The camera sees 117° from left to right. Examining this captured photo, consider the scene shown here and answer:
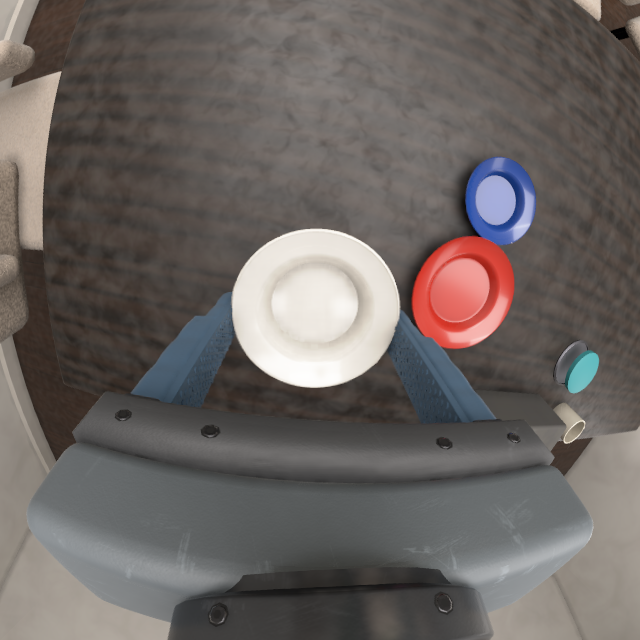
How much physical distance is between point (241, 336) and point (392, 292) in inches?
3.69

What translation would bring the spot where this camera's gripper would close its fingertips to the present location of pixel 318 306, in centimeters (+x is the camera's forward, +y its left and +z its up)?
(-0.8, -0.4, 0.7)

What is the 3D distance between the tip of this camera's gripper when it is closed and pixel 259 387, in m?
0.386

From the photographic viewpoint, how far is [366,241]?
1.512 feet

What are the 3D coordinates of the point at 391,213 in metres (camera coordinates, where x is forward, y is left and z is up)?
(0.445, -0.107, 0.160)

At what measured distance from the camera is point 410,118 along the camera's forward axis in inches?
15.17

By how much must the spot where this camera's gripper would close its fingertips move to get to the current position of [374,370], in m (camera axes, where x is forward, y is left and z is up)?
(0.346, -0.103, -0.093)

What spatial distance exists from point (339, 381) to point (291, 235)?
0.096 meters

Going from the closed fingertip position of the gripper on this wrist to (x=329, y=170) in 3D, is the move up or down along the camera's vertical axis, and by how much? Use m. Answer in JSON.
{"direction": "up", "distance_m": 0.212}

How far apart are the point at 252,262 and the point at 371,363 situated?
9.5 centimetres

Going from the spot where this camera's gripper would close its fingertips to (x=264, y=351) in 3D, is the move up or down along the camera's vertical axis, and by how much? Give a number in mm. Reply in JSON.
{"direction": "down", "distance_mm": 22}

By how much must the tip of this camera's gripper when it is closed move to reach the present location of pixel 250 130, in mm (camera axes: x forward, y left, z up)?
(177, 94, 268)

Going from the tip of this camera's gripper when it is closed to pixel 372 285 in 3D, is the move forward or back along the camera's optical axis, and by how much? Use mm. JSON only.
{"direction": "back", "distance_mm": 27}

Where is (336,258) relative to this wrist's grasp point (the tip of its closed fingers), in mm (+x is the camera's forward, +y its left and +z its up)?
(-32, -14, 33)

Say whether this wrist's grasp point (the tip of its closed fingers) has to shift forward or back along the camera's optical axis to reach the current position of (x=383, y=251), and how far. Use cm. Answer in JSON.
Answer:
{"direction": "forward", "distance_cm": 26.0}

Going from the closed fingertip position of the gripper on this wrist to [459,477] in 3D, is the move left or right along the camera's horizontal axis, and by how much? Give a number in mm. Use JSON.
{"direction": "right", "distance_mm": 38}

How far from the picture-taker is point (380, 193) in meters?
0.432

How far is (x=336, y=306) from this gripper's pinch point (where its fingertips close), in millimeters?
18

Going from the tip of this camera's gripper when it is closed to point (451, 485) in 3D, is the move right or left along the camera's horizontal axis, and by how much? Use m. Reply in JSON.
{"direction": "right", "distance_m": 0.034}

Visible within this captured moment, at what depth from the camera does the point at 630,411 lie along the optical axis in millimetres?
719
